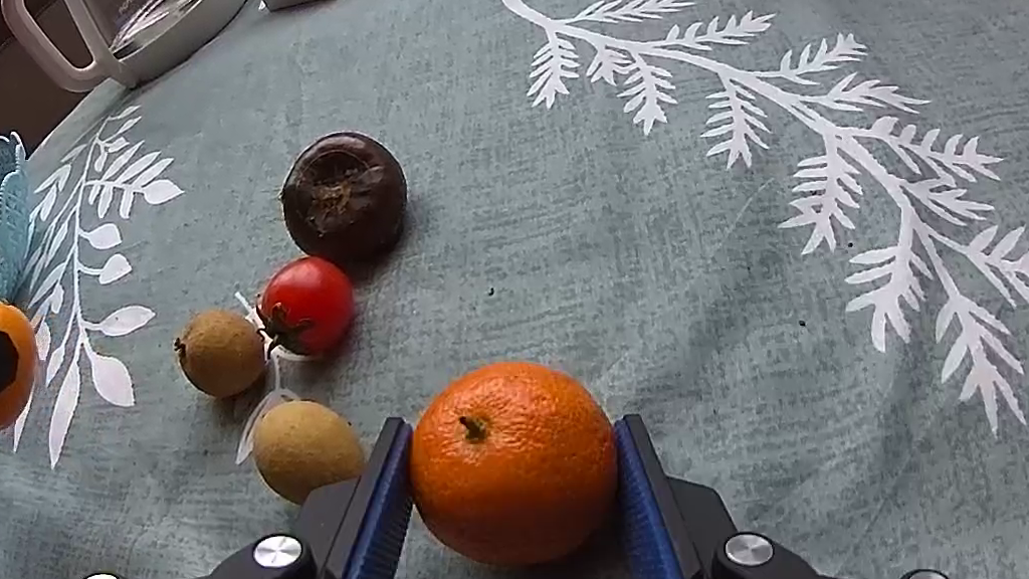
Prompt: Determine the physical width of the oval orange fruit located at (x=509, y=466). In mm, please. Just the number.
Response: 37

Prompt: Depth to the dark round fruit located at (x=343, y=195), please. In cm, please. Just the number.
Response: 18.6

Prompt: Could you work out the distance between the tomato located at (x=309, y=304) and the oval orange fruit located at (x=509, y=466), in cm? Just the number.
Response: 8.9

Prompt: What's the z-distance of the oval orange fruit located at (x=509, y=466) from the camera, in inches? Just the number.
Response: 3.9

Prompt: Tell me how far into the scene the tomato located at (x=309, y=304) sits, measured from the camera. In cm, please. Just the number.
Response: 16.5

